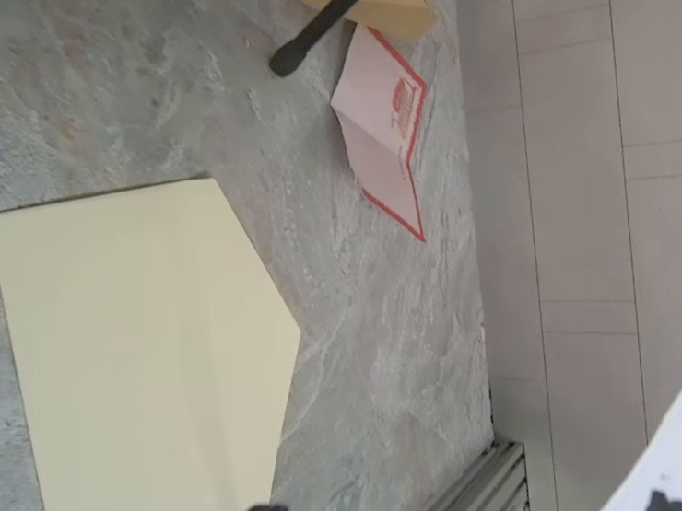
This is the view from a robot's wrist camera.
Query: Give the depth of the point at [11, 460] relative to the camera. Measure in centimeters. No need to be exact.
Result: approximately 34 cm
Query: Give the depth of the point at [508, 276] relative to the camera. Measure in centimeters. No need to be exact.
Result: approximately 78 cm
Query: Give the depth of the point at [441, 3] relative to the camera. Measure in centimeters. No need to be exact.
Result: approximately 65 cm
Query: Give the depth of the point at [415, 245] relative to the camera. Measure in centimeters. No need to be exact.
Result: approximately 61 cm
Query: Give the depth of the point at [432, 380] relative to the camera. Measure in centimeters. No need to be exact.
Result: approximately 63 cm
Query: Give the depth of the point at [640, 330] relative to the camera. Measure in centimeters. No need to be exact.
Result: approximately 69 cm
